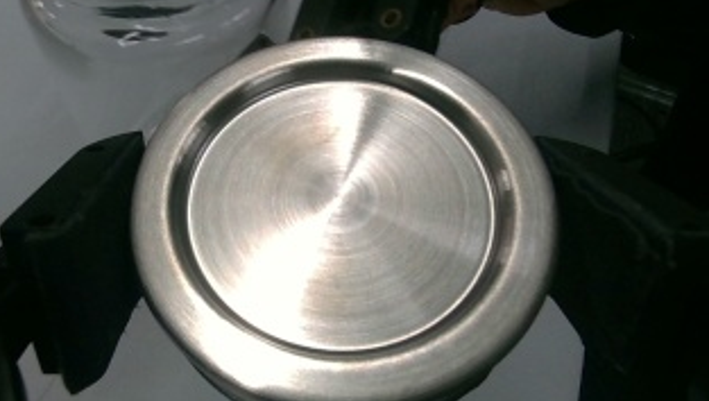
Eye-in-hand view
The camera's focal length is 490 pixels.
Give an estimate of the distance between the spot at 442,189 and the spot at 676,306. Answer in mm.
~38 mm.
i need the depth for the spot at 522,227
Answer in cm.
~8 cm.
